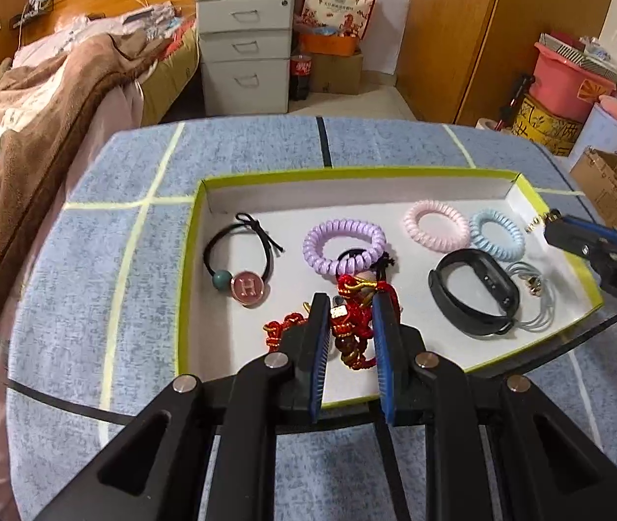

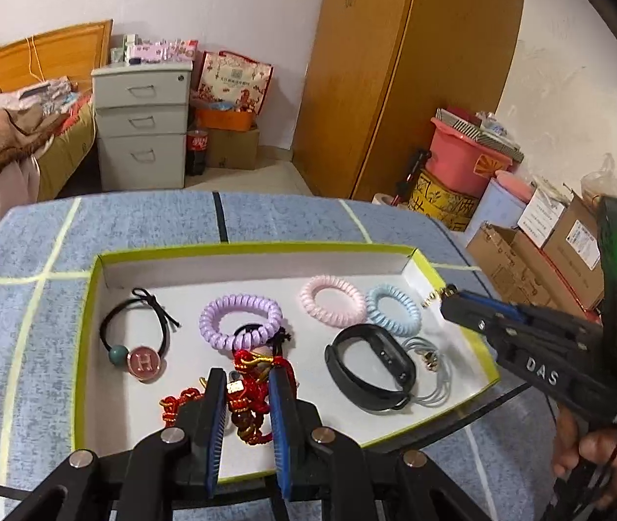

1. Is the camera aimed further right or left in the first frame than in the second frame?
left
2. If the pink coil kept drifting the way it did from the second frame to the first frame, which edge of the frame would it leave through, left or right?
right
